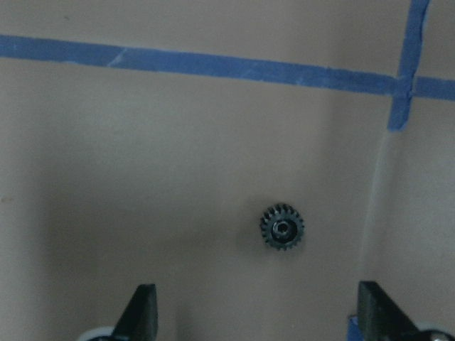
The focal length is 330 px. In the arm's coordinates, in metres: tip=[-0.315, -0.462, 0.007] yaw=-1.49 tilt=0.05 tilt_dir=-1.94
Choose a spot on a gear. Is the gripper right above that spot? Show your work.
Gear: at (281, 223)
Where the gripper would land: (251, 275)
Offset right in the picture ≈ 0.015 m
Offset up in the picture ≈ 0.030 m
Picture right, in the arm's axes = (cos(yaw), sin(yaw)) = (cos(-1.49), sin(-1.49)) = (0.081, -0.997)
Picture up, in the arm's axes = (-sin(yaw), cos(yaw)) = (0.997, 0.081)
Move = offset right × picture right + offset up × picture up = 0.015 × (0.081, -0.997) + 0.030 × (0.997, 0.081) = (0.031, -0.013) m
Target = tip + move = (-0.315, -0.462) + (0.031, -0.013) = (-0.284, -0.475) m
Length of the move = √(0.031² + (-0.013)²) = 0.034 m
Lined up (within 0.02 m)? 0.034 ≥ 0.02, so no
